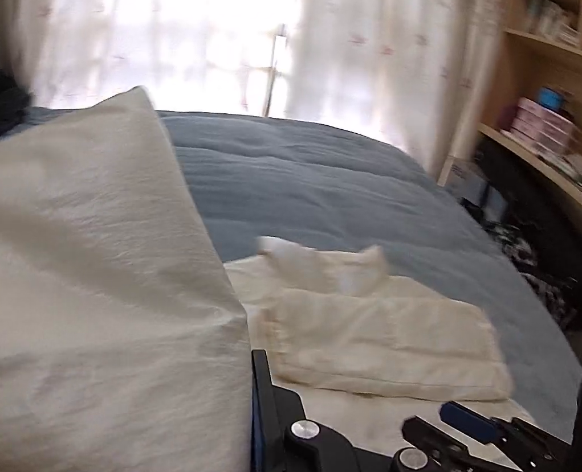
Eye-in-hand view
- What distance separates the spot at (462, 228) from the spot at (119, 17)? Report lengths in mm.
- 1323 millimeters
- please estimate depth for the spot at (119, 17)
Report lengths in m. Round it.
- 0.99 meters
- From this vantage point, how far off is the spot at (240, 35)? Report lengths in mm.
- 1159 millimeters
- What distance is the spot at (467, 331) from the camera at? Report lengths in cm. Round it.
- 50 centimeters
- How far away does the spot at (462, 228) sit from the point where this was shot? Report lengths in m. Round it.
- 0.95 meters
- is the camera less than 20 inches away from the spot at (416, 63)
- no
